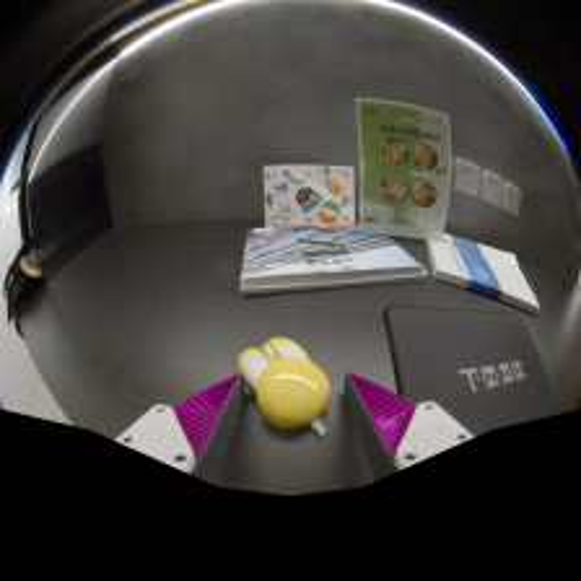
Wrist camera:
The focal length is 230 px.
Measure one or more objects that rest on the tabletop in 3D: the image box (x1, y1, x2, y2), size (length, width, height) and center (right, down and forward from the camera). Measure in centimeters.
1. yellow rabbit-shaped mouse: [239, 337, 332, 436], [8.3, 5.4, 5.3], [-0.4, 8.1, 17.2] cm

